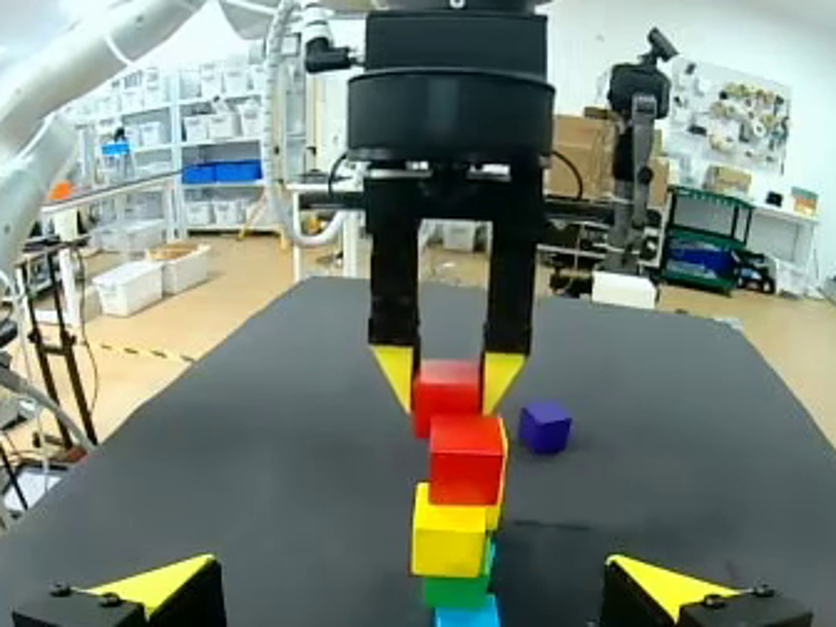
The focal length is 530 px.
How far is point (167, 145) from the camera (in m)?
4.115
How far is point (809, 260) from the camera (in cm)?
405.8
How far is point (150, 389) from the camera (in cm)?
205.2
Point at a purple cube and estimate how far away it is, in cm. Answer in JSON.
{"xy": [546, 421], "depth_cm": 40.2}
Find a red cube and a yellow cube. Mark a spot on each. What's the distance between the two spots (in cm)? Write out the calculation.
Red cube: at (469, 441), depth ≈ 21.7 cm
Yellow cube: at (446, 533), depth ≈ 21.1 cm
Gap across the image ≈ 3.9 cm
Depth gap = 21.7 - 21.1 = 0.6 cm
Total distance = √(gap across the image² + depth gap²) = √(3.9² + 0.6²) = 3.9 cm
